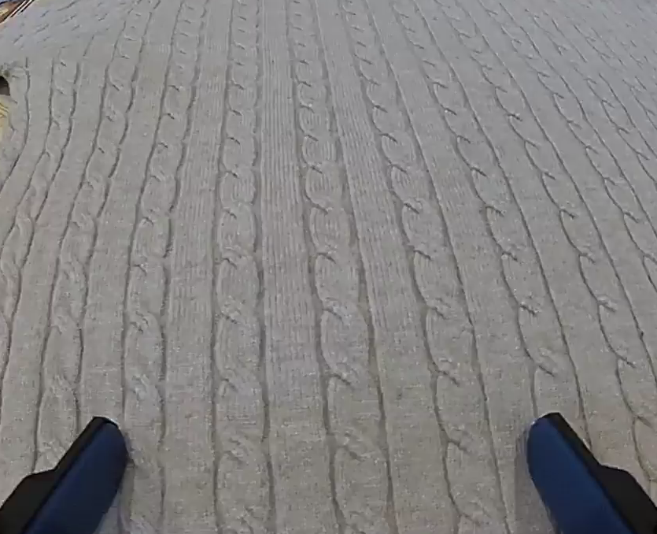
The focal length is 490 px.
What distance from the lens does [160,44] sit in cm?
21.7

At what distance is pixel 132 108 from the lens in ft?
0.597

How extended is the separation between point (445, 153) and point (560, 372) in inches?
3.41

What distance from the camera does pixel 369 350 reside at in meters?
0.120

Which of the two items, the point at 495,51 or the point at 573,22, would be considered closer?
the point at 495,51

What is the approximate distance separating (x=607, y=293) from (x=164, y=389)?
13.0 cm

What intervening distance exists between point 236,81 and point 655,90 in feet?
0.715

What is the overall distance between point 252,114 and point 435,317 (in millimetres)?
107

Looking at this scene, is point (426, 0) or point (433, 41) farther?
point (426, 0)

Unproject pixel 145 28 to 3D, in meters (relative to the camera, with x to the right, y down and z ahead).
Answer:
(-0.099, -0.131, 0.227)

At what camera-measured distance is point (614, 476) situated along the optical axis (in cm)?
7.6

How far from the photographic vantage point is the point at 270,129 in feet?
0.567

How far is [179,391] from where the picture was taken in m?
0.114

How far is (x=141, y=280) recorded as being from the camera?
0.438 feet

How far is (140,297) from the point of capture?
0.427ft

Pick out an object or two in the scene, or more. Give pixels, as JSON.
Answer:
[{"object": "beige cable-knit sweater", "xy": [332, 217]}]

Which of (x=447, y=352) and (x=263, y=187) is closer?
(x=447, y=352)

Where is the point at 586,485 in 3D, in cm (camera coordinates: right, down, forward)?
(5.1, 4.2, 7.8)
